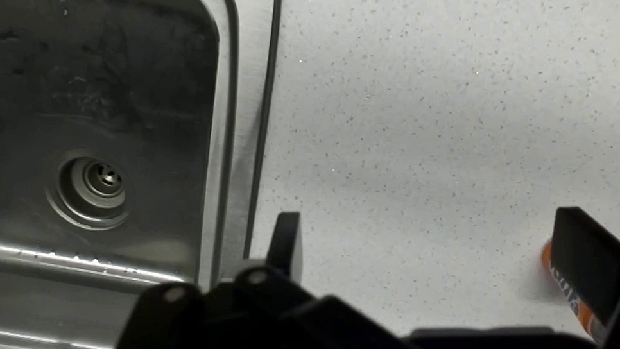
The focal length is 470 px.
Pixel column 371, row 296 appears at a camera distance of 0.489 m.
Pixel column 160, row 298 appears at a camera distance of 0.107 m.
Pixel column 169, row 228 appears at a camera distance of 0.607 m.
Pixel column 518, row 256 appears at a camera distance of 0.461 m.
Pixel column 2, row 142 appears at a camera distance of 0.586 m.
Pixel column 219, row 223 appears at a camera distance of 0.464 m.
